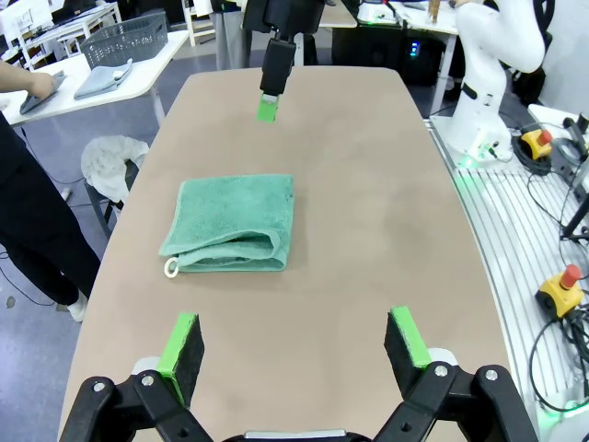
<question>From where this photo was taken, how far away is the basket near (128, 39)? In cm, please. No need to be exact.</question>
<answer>Approximately 94 centimeters.</answer>
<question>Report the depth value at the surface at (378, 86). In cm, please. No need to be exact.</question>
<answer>Its depth is about 79 centimeters.</answer>
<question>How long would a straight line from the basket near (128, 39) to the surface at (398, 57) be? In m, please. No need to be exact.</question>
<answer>About 1.47 meters.</answer>
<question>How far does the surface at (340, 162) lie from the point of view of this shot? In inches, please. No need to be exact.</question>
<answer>24 inches or so.</answer>
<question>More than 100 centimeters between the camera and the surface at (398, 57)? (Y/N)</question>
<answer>Y</answer>
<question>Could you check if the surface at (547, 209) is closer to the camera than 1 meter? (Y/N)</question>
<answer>Y</answer>
